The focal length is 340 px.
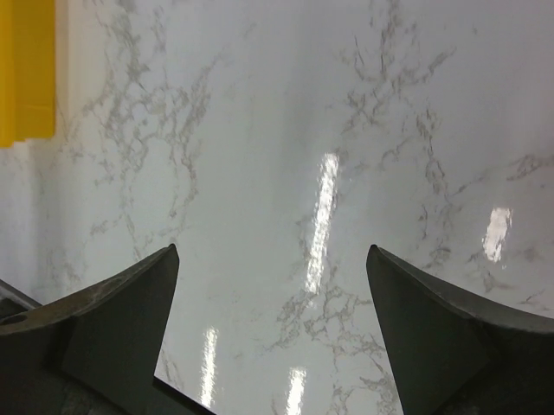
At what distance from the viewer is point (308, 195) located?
0.27 metres

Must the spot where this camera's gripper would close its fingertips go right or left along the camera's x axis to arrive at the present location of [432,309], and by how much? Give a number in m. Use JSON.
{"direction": "right", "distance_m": 0.043}

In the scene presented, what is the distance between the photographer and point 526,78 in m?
0.19

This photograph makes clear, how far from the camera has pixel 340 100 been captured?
0.807 ft

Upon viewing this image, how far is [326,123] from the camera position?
9.97 inches

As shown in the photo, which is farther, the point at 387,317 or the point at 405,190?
the point at 405,190

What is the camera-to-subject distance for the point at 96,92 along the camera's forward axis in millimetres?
376

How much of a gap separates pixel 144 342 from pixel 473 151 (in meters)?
0.21

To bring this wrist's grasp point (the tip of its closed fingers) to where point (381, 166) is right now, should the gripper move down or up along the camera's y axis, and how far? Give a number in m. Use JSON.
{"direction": "up", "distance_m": 0.050}

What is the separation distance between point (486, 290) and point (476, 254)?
2.4 cm

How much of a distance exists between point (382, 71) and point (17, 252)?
56.8 cm

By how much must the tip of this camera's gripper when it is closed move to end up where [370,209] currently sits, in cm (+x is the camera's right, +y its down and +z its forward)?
(7.1, -2.0, 9.6)

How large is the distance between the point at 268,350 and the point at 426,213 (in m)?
0.18

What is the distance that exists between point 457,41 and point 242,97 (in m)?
0.16

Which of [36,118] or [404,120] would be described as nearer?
[404,120]

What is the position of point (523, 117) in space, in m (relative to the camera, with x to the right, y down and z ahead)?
(0.145, -0.053, 0.196)

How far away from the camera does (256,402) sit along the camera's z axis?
1.052 ft

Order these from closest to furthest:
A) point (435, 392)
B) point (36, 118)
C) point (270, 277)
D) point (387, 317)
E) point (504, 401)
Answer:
point (504, 401) → point (435, 392) → point (387, 317) → point (270, 277) → point (36, 118)

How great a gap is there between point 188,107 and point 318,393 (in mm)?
280

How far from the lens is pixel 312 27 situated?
0.25 m

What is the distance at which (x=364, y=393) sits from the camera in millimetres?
266

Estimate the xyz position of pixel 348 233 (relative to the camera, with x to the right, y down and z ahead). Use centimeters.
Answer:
(5.5, 1.9, 25.6)

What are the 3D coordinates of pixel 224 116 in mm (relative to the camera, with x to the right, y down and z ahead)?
(-45, -81, 297)

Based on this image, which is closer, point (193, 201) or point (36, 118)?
point (193, 201)

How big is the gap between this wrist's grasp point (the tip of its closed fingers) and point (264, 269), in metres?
0.15

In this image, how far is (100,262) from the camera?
411 millimetres

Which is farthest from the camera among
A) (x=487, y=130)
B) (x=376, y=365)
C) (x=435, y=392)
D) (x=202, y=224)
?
(x=202, y=224)
